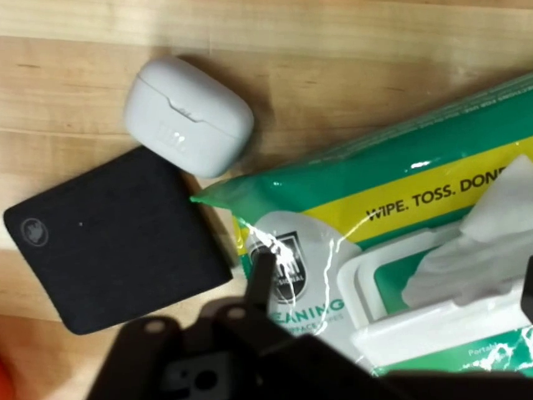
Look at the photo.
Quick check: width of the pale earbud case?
0.061 m or so.
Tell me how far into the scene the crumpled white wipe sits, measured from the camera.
The camera is 0.183 m from the crumpled white wipe.
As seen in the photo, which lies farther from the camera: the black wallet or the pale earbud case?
The black wallet is deeper.
